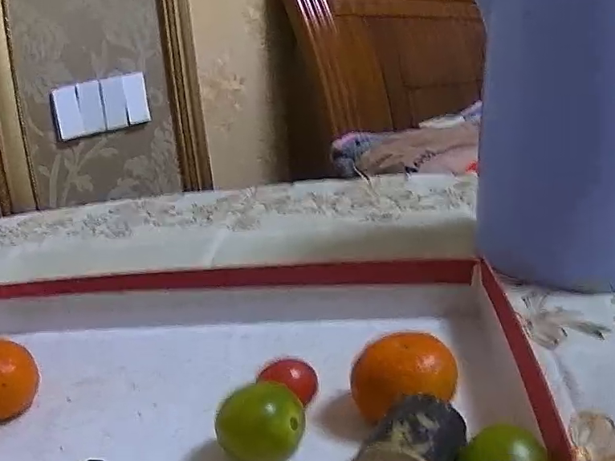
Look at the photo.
Input: Hit the tray at <138, 357> sideways toward the farthest side edge of the frame. Which way is that, left or right?
Output: right
Input: Which way would a fan aimed from the green tomato at <258, 419> at the blue kettle push the air, left or right as seen by the camera?
Output: right
Input: If the robot exchanged the positions of the blue kettle and the green tomato at <258, 419>, would the green tomato at <258, 419> appear on the right or left of the blue kettle?
Output: right
Input: Suppose I mirror this picture across its vertical axis. Would the tray at <138, 357> then appear on the left or right?
Output: right
Input: To photograph it on a seamless paper sweep, which of the blue kettle or the green tomato at <258, 419> would need the longer sheet?
Output: the blue kettle
Input: Suppose the image is a map with north at the bottom. Is the green tomato at <258, 419> north of the blue kettle?
Output: yes
